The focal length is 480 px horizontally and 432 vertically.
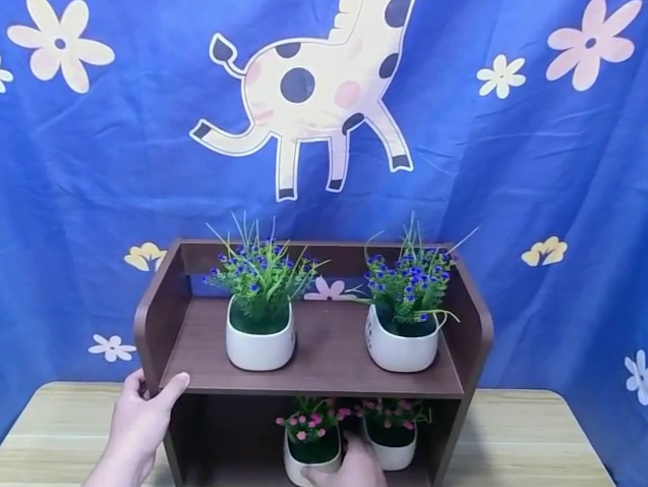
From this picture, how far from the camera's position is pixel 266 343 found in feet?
1.933

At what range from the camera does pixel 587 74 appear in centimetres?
59.5

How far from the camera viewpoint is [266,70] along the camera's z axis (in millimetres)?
552

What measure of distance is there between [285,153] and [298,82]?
3.73 inches

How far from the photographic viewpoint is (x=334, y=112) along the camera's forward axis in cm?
58.6

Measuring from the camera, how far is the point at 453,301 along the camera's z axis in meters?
0.648

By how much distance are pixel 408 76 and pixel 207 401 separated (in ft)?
2.097

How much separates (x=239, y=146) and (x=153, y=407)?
0.361 metres

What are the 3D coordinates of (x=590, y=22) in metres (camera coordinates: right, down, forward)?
(0.297, -0.274, 0.561)

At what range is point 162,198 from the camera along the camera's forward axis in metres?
0.639

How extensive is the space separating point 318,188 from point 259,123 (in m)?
0.130

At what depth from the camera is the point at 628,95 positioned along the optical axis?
63.0 centimetres

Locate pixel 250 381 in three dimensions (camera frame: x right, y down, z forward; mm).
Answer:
(-91, 189, 585)

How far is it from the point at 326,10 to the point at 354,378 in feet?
1.566

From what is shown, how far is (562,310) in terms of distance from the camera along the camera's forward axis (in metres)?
0.837

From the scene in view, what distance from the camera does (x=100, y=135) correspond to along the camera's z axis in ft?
1.903

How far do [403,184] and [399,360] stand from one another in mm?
264

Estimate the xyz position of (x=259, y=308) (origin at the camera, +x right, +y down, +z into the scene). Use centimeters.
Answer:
(-8.0, 8.8, 58.2)
